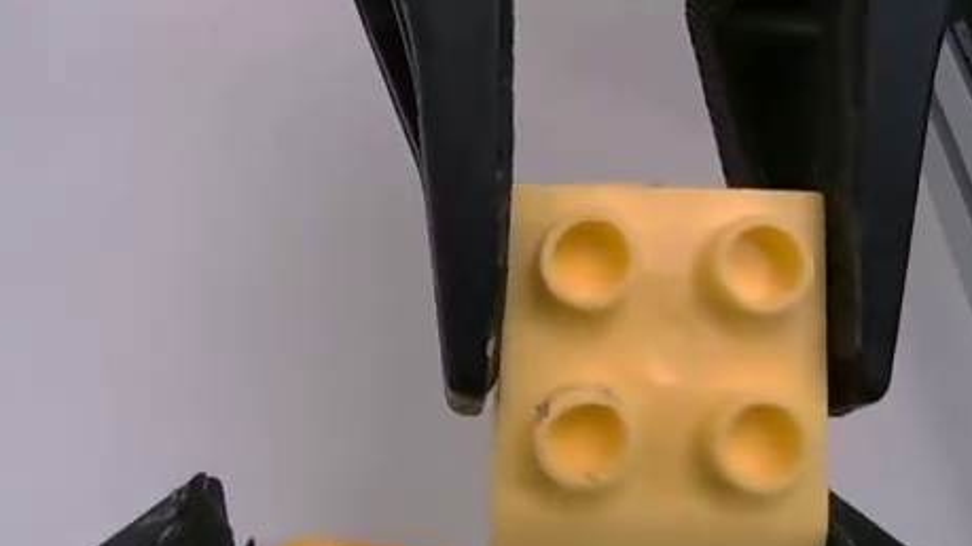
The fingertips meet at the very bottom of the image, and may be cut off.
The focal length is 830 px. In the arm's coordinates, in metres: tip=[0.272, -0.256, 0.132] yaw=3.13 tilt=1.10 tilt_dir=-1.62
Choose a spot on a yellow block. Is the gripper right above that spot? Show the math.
Yellow block: at (661, 409)
Going straight down, the gripper lands at: (494, 525)
Offset right in the image ≈ 0.014 m
Offset up in the image ≈ 0.004 m
Image right, in the arm's axes = (cos(yaw), sin(yaw)) = (cos(3.13), sin(3.13)) = (-1.000, 0.012)
Image up, in the arm's axes = (-sin(yaw), cos(yaw)) = (-0.012, -1.000)
Move = offset right × image right + offset up × image up = 0.014 × (-1.000, 0.012) + 0.004 × (-0.012, -1.000) = (-0.014, -0.004) m
Goal = tip + move = (0.272, -0.256) + (-0.014, -0.004) = (0.258, -0.260) m
Distance to move = √((-0.014)² + (-0.004)²) = 0.015 m
Lined up (within 0.02 m)? 0.015 < 0.02, so yes
